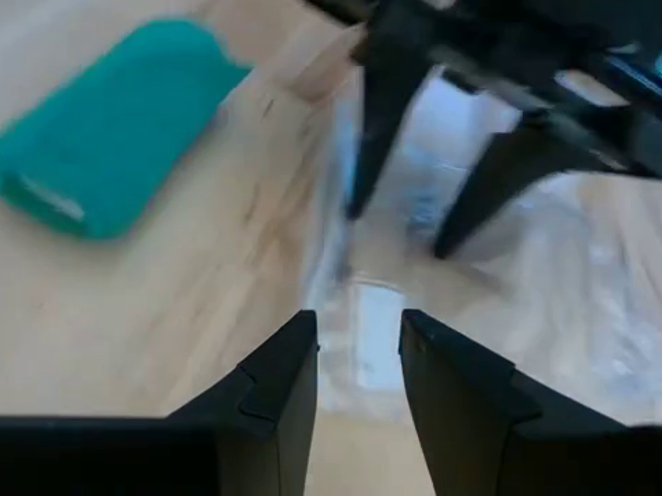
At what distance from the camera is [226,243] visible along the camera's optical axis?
0.582 feet

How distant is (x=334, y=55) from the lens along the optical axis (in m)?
0.29

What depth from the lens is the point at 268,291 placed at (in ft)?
0.57

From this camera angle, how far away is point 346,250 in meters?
0.20

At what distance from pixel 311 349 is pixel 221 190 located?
122mm

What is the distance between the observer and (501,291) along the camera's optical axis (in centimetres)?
23.3

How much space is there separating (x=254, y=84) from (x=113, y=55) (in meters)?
0.08

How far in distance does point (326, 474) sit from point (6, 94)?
18.7 centimetres

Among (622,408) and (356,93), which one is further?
(356,93)

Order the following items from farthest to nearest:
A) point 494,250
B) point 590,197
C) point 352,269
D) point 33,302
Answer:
point 590,197, point 494,250, point 352,269, point 33,302

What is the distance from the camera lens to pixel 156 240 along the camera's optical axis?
6.45 inches

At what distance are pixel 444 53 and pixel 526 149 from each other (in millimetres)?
60

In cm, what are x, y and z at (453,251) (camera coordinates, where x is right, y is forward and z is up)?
(6.2, 23.2, -0.2)

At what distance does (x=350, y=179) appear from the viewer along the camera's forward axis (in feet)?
0.76

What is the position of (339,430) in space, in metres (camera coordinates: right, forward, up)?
(0.003, 0.157, -0.065)

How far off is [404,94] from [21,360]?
6.87 inches

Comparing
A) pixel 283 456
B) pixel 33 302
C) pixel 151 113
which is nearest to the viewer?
pixel 283 456

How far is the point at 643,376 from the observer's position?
24.6 cm

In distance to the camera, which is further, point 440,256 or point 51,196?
point 440,256

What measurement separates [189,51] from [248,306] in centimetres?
11.0

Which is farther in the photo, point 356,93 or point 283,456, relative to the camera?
point 356,93

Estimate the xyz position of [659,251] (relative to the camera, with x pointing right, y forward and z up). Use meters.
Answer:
(0.236, 0.331, -0.003)

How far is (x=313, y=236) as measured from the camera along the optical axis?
199 millimetres
